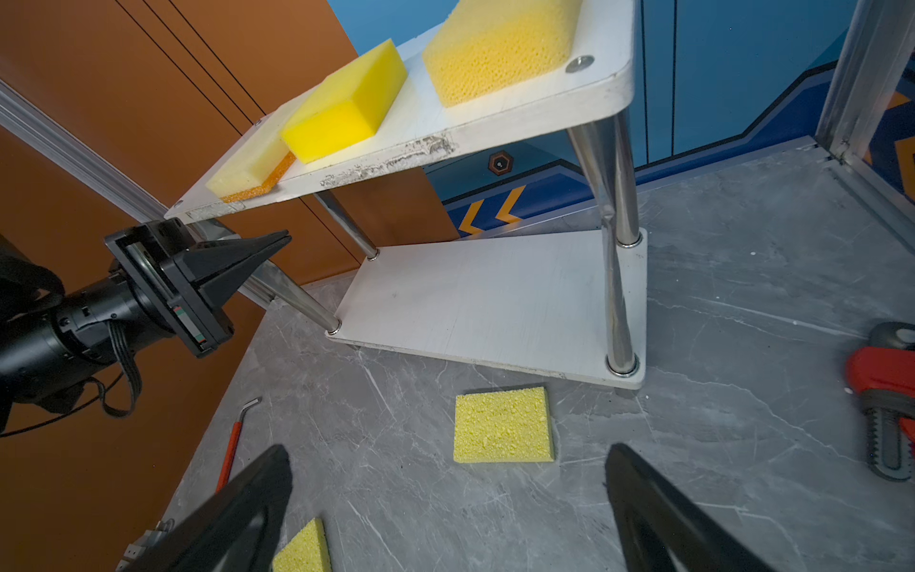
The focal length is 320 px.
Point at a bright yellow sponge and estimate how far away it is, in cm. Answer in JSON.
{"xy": [338, 117], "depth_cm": 20.2}
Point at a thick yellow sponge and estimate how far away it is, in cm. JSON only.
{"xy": [500, 420], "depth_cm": 40.8}
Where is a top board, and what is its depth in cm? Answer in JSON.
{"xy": [424, 134], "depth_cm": 17.2}
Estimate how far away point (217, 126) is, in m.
0.579
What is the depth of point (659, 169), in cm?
54.3
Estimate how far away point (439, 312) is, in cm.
49.7
